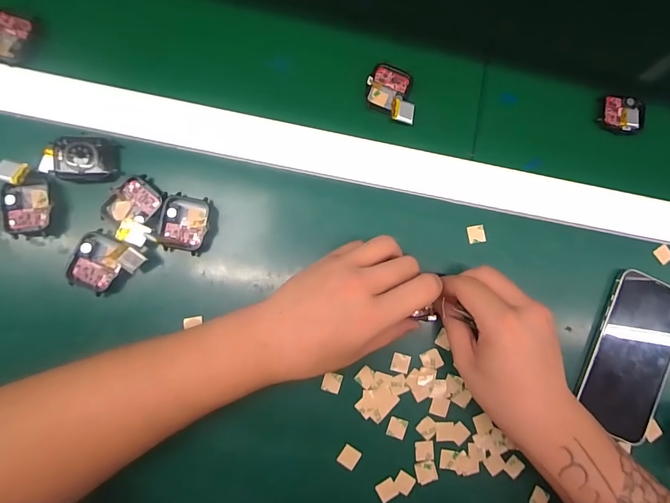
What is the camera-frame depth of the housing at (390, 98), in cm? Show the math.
Edges: (392, 65), (392, 119)
Actual size across the view ≈ 4.9 cm
Size in pixels = 119 − 65 = 54 px
Focal length ≈ 390 px
Depth = focal length × actual size / size in pixels = 390 × 4.9 / 54 = 35.4 cm
